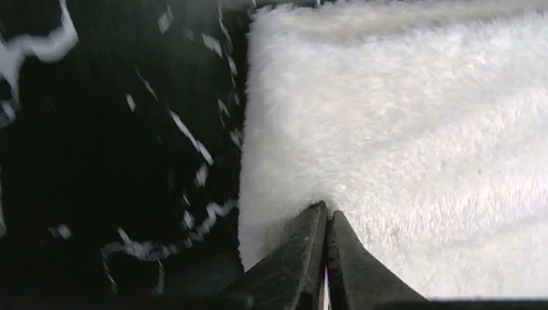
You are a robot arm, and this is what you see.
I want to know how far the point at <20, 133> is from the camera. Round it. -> 11 centimeters
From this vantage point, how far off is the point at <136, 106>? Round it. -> 12 centimeters
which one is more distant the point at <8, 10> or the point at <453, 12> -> The point at <453, 12>
